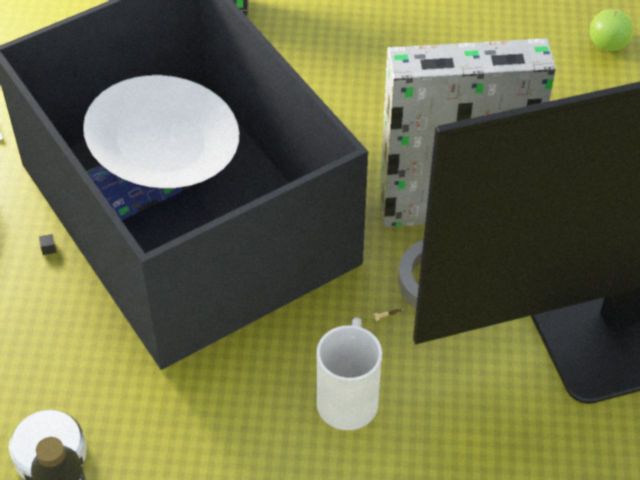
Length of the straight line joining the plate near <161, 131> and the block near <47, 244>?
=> About 0.21 metres.
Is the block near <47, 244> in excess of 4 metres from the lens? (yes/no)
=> No.
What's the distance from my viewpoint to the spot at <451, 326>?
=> About 1.47 metres.
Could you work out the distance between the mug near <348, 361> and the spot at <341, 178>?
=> About 0.22 metres.
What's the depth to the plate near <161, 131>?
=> About 1.66 metres.
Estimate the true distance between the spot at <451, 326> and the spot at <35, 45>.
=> About 0.64 metres.
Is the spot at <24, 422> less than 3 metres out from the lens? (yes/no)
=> Yes.
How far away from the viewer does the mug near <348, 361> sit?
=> About 1.54 metres.
